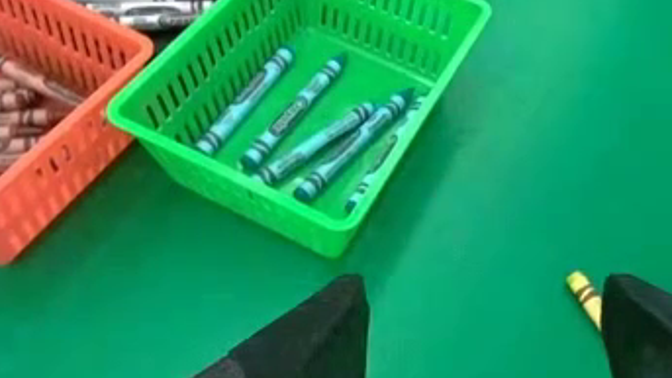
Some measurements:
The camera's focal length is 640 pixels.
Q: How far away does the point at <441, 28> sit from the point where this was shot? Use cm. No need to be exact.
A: 33
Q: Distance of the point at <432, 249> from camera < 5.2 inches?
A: no
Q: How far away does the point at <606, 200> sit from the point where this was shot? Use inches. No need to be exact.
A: 13
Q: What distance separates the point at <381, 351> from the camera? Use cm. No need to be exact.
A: 28
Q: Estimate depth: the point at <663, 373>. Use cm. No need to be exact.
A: 8
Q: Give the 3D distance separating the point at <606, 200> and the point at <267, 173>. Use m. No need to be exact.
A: 0.18
